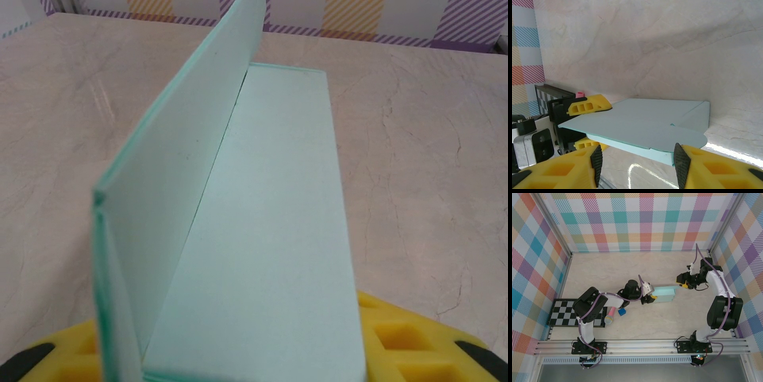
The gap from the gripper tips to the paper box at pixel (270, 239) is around 33 mm.
